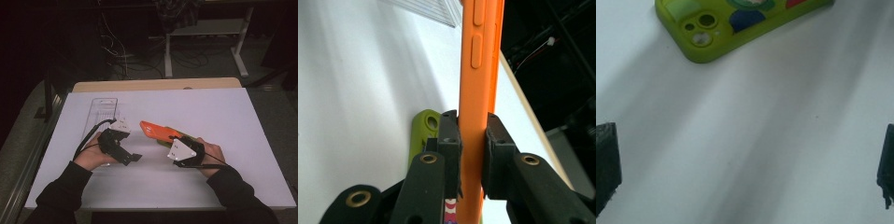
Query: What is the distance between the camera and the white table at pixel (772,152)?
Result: The white table at pixel (772,152) is at a depth of 0.180 metres.
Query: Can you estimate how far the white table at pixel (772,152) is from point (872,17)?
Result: Measured in 3D, the distance from point (872,17) to the white table at pixel (772,152) is 0.157 metres.
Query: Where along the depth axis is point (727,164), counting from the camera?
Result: The estimated depth of point (727,164) from the camera is 0.173 metres.
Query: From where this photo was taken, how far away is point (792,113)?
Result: The camera sees point (792,113) at a depth of 0.194 metres.
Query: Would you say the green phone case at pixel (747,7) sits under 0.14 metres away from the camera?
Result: No.
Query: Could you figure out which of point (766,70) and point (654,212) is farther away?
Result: Given point (766,70) and point (654,212), the farther one from the lens is point (766,70).
